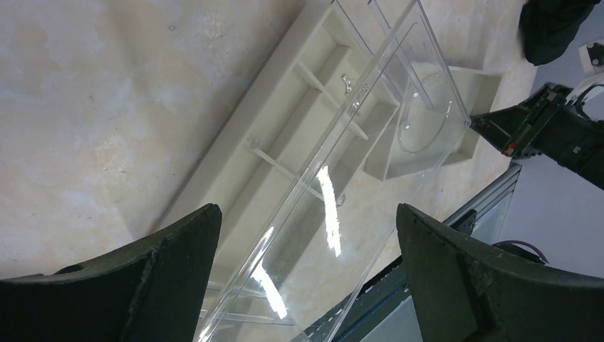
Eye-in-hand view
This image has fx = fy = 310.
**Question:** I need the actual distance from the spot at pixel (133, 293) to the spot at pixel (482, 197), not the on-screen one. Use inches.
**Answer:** 28.6 in

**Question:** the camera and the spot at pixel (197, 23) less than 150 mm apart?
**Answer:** No

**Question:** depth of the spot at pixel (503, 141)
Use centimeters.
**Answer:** 41.9 cm

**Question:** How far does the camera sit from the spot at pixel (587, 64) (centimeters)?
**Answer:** 34.6 cm

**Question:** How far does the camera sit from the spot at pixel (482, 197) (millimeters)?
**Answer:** 665 mm

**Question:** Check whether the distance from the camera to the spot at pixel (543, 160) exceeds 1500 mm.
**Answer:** No

